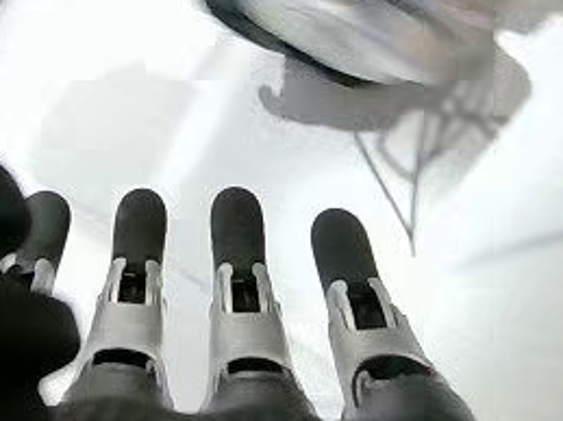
Prompt: Check whether the distance from the camera to point <218, 50> exceeds 1.4m.
Response: no

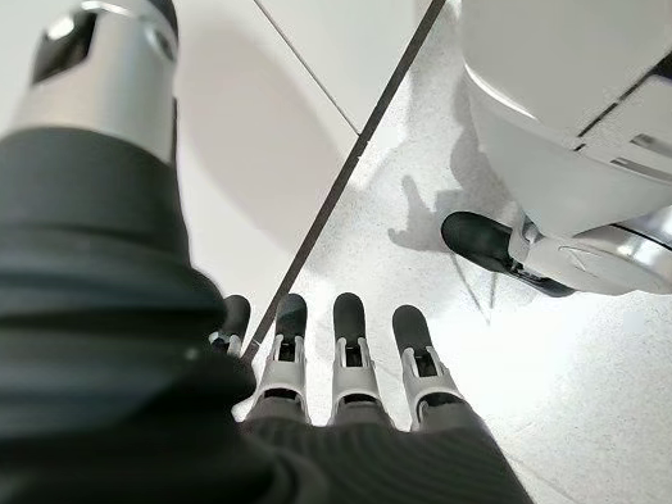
Prompt: Check whether the distance from the camera to point <625, 457> exceeds 0.4m.
Response: yes

